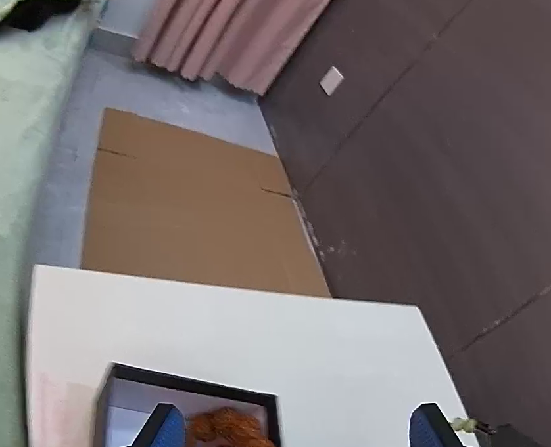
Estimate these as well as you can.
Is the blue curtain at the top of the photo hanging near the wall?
The curtain hanging near the wall is pink, not blue.
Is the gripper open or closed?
Open
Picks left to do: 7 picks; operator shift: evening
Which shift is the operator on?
Evening
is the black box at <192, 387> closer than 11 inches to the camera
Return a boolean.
True
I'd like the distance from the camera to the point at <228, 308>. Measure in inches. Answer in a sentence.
Measured from the camera, the point at <228, 308> is 13.2 inches away.
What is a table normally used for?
Putting things on
